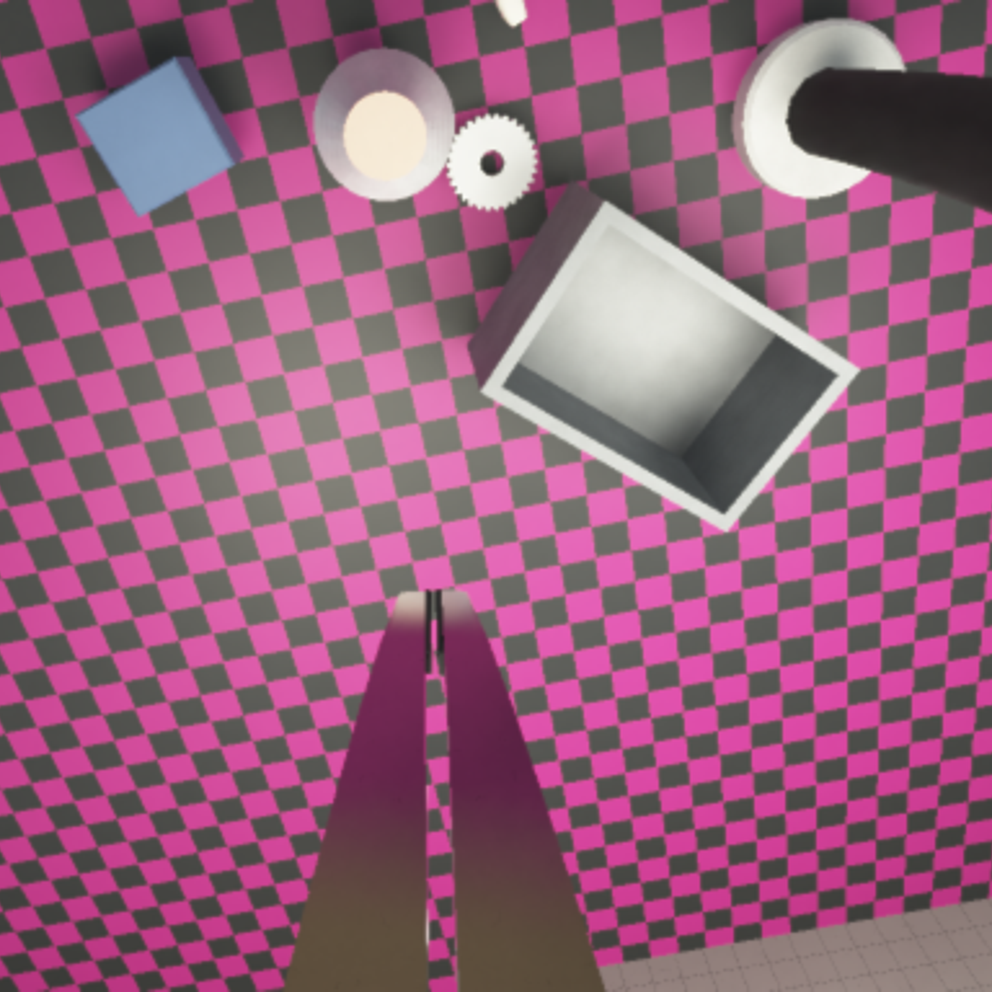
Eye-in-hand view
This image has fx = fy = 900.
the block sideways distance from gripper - left by 5.3 inches
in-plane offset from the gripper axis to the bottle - left by 0.6 inches, up by 2.7 inches
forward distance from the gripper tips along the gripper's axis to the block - 13.9 inches
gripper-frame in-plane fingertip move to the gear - right by 1.9 inches, up by 1.4 inches
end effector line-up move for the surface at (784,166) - right by 7.9 inches, up by 1.4 inches
